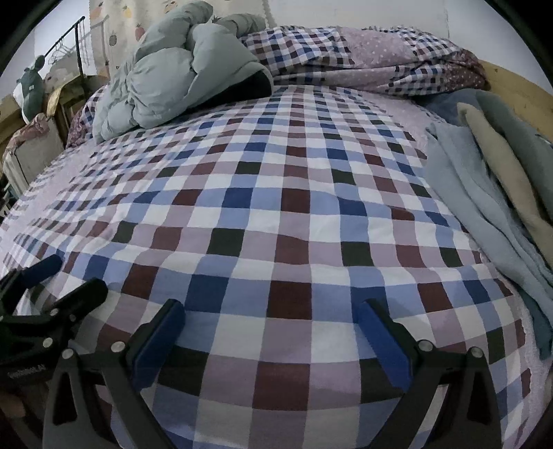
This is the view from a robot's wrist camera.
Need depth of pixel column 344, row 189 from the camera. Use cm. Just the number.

18.9

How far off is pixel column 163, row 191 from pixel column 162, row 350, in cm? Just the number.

16.3

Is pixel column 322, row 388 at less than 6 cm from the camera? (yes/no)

no

